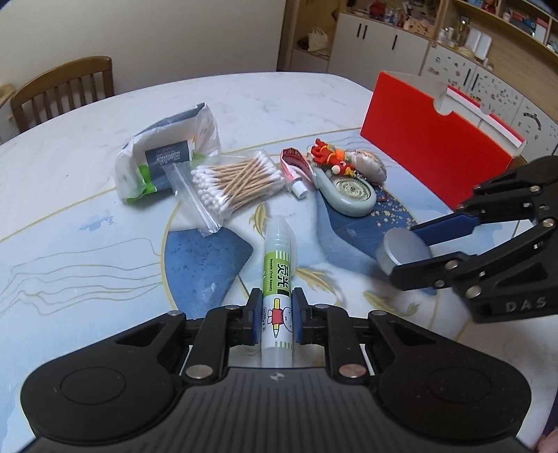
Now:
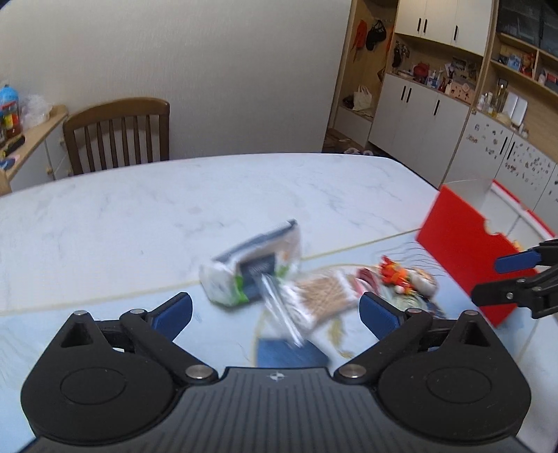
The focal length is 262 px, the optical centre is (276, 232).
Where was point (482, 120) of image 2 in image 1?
[443, 52]
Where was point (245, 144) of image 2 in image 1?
hidden
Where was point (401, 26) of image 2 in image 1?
out of view
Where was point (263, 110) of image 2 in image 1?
[208, 52]
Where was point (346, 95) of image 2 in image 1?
[300, 37]
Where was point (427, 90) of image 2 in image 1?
[384, 26]
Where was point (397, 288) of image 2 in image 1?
[333, 169]
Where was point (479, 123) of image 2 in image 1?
[440, 56]
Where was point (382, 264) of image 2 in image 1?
[314, 146]
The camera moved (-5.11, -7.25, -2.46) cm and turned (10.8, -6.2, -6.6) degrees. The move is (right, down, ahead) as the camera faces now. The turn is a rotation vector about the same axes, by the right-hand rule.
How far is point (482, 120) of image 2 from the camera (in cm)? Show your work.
Same point in image 1: (443, 52)
Lens distortion: too large to triangulate
Estimated depth ≈ 137.7 cm
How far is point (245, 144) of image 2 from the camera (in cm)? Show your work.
Same point in image 1: hidden, so can't triangulate
Estimated depth ≈ 123.7 cm
